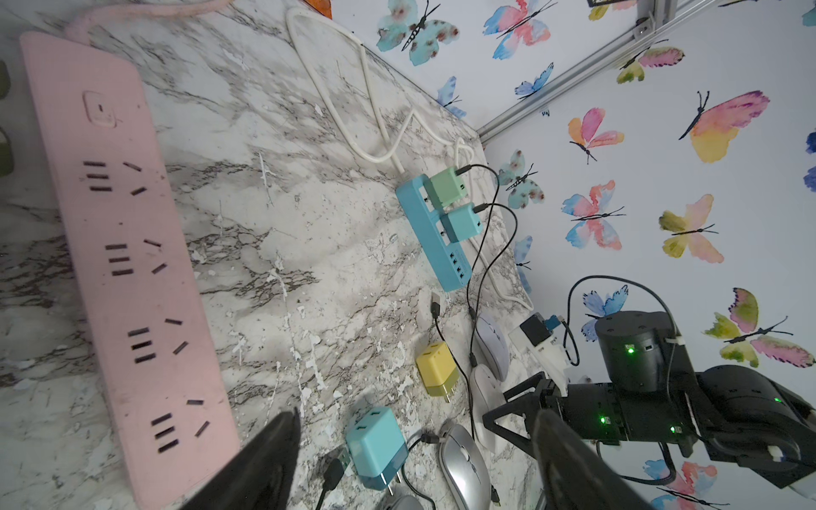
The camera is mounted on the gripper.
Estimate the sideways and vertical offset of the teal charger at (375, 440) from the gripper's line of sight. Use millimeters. 29 left, then 136 down
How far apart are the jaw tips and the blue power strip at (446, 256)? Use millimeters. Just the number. 310
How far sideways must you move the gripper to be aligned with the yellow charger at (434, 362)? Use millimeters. 26 right
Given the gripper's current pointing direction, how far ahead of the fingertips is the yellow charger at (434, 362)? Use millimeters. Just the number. 173
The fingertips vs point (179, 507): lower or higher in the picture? higher
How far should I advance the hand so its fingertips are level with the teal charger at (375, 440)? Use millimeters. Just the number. 82
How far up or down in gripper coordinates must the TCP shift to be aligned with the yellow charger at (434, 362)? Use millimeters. 150 down
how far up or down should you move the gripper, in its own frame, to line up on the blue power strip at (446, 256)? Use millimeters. 87 down
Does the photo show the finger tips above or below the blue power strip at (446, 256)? below
